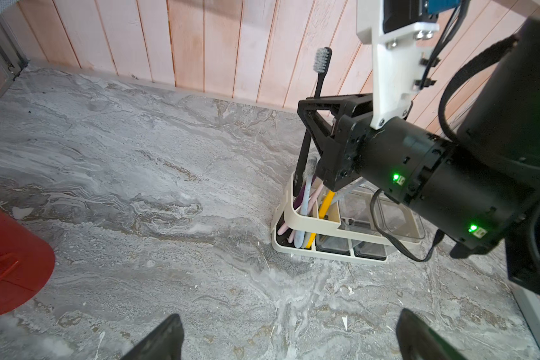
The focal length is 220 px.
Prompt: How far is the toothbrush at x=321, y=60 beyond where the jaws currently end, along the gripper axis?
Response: 6.6 inches

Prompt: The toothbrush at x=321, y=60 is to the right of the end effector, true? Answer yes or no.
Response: yes

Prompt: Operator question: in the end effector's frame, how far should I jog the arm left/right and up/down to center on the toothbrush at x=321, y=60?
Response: 1.2 inches right / 4.1 inches up

